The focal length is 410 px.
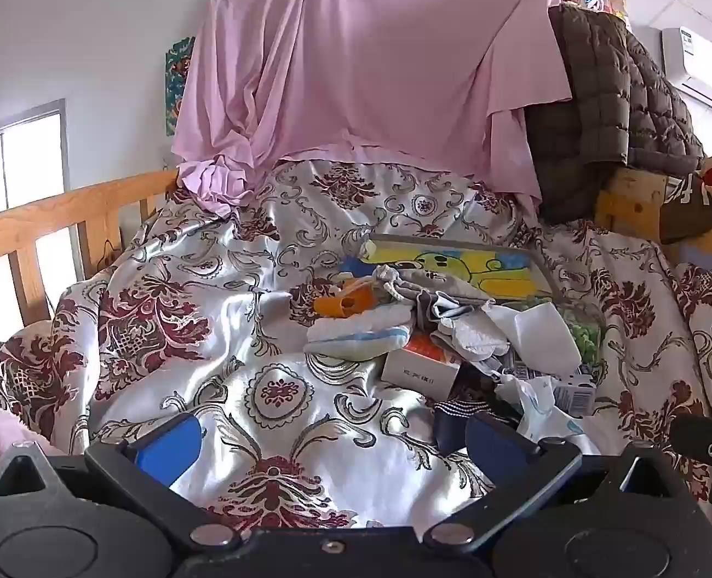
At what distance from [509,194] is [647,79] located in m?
0.619

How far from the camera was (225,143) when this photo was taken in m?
1.229

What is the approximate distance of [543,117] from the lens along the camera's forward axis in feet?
3.260

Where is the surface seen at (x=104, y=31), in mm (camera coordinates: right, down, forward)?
(-973, -1058, 1161)

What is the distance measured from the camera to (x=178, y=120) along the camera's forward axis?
1.225 m

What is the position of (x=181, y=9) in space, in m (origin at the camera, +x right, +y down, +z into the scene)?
(-0.632, -1.072, 1.170)

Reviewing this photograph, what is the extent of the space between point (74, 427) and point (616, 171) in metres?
1.179

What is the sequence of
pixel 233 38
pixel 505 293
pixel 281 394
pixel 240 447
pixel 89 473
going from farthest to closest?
pixel 233 38 → pixel 505 293 → pixel 281 394 → pixel 240 447 → pixel 89 473

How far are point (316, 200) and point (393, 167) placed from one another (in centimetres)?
24.8

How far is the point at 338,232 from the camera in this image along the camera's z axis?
859mm

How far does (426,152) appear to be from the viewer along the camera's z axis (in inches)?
50.73

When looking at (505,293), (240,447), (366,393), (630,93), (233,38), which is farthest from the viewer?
(233,38)

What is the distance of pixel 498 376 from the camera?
0.402 meters

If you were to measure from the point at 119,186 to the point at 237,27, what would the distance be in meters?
0.881

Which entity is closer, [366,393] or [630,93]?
[366,393]

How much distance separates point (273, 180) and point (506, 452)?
1.002 m

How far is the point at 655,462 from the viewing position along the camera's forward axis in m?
0.068

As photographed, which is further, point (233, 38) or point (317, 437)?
point (233, 38)

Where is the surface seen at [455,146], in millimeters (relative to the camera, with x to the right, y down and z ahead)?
(335, -476, 1285)

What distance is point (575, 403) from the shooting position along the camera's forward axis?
39.2 centimetres

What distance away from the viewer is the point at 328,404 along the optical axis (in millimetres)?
358

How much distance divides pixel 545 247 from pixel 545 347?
575 millimetres

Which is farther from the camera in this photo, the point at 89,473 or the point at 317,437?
the point at 317,437
